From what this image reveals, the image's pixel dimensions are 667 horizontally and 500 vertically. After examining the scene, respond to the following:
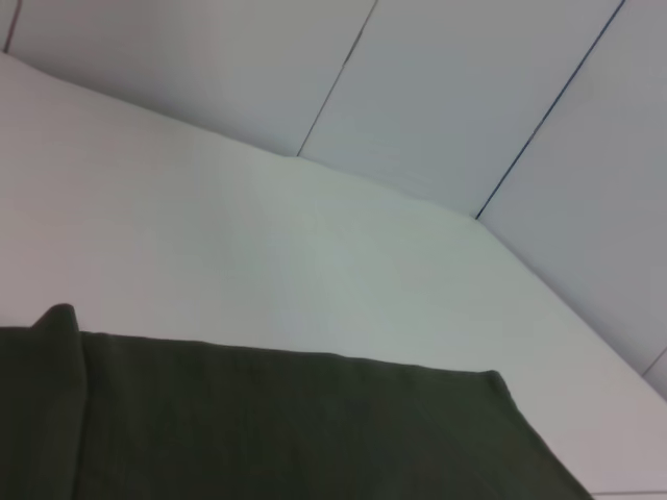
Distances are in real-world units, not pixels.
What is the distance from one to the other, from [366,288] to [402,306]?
45 mm

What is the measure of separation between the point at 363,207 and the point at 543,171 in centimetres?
37.1

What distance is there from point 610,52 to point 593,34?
4.0cm

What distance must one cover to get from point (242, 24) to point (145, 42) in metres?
0.120

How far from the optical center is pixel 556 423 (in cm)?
62.4

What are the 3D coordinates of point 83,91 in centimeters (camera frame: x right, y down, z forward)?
(-28.4, -19.2, 75.2)

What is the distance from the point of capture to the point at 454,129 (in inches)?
40.53

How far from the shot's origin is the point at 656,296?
0.905m

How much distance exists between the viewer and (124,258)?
0.497 m

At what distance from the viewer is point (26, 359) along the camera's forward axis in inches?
13.80

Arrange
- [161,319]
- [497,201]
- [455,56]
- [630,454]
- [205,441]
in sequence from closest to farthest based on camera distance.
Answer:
[205,441], [161,319], [630,454], [455,56], [497,201]

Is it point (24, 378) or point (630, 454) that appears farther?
point (630, 454)

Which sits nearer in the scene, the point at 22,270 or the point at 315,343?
the point at 22,270

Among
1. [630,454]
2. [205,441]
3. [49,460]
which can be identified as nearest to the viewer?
[49,460]

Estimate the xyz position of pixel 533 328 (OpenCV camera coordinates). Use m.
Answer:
(0.265, 0.096, 0.821)

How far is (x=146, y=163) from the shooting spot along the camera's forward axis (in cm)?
66.7

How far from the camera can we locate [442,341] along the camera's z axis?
65.4 centimetres

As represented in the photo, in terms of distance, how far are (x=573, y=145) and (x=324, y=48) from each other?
18.05 inches

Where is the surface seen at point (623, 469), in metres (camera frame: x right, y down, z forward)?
(0.283, 0.205, 0.610)

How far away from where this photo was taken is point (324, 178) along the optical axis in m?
0.919

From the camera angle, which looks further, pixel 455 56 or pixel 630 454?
pixel 455 56

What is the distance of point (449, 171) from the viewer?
3.531 feet

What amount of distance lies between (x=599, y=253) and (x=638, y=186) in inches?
4.43
